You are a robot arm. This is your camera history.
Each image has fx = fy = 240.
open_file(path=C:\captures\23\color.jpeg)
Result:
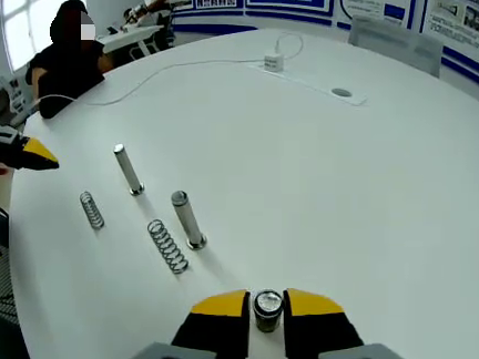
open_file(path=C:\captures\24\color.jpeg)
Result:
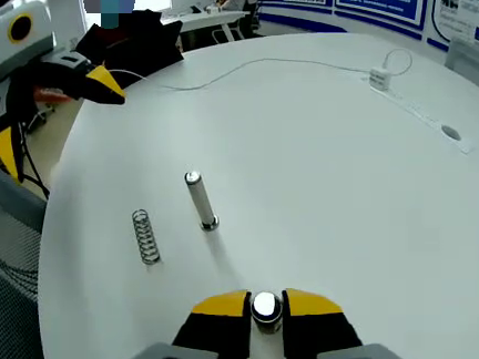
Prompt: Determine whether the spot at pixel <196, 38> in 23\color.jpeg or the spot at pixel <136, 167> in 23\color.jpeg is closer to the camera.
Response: The spot at pixel <136, 167> in 23\color.jpeg

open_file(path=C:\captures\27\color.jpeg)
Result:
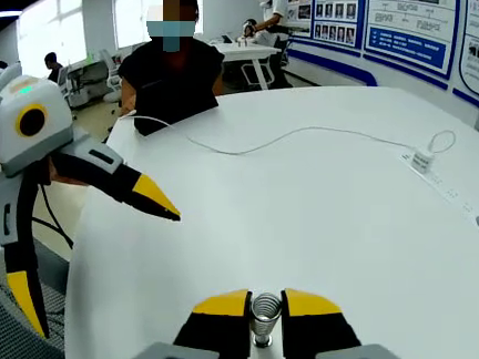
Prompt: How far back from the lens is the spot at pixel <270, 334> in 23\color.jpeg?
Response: 134 millimetres

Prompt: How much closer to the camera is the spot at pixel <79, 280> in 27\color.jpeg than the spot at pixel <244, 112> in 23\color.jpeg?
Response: 131 millimetres

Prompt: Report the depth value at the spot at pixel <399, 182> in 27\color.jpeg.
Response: 320 millimetres

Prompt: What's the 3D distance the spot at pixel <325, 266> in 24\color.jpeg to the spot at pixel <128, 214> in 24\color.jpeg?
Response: 189 millimetres

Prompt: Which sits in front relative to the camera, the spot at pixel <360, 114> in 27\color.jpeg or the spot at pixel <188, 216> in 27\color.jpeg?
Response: The spot at pixel <188, 216> in 27\color.jpeg

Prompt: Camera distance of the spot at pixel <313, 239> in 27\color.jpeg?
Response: 252 millimetres

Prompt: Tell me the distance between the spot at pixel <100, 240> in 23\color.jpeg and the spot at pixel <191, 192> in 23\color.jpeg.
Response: 108 millimetres

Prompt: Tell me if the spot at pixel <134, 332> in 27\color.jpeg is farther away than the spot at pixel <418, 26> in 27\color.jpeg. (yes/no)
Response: No

